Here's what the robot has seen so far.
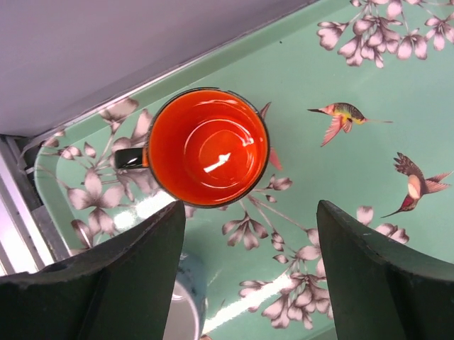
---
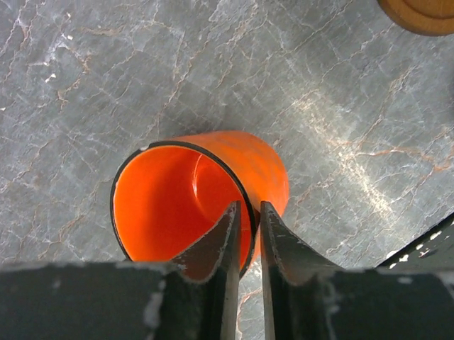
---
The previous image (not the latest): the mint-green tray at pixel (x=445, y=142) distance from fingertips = 0.254 m
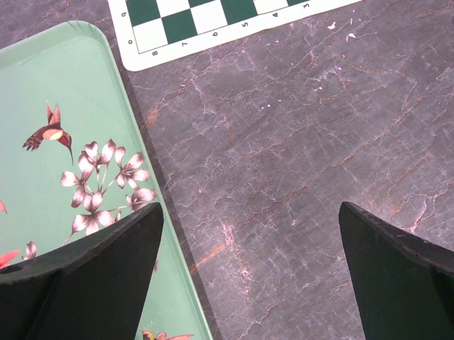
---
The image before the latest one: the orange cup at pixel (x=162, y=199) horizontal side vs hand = left
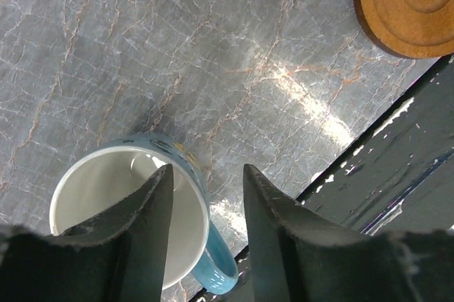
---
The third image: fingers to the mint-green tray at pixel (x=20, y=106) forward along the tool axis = 0.211 m
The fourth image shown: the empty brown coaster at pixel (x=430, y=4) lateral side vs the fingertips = right
